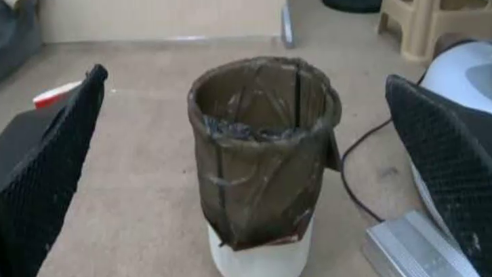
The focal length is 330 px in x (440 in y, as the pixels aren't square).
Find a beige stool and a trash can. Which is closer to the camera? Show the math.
Beige stool: at (429, 10), depth ~ 123.9 cm
Trash can: at (265, 113), depth ~ 69.1 cm
Compare the depths: 69.1 < 123.9
Closer: trash can
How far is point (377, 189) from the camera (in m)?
0.76
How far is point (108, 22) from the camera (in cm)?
159.0
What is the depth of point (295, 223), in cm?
51.2
